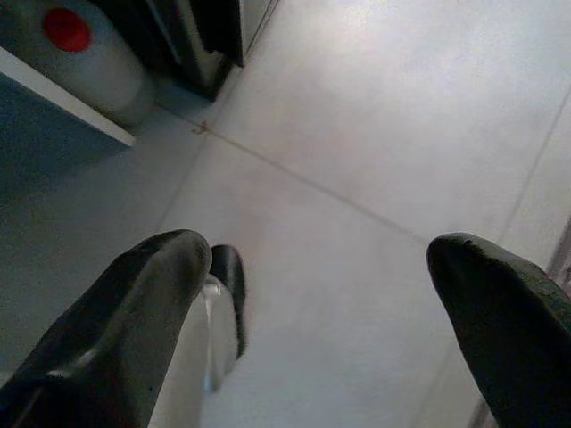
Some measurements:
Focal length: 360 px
Pixel (446,56) has a depth from the camera of 67.5 cm.
Pixel (321,346) has a depth from the camera of 64.3 cm.
Pixel (484,35) has a depth from the camera of 68.1 cm.
Pixel (542,248) has a depth from the camera of 67.8 cm.
Pixel (524,122) has a depth from the camera of 68.4 cm.
Pixel (342,167) has a depth from the camera of 65.9 cm.
The vector from pixel (542,248) to pixel (505,201) has a length of 11.3 cm.
Pixel (505,201) is at a depth of 67.7 cm.
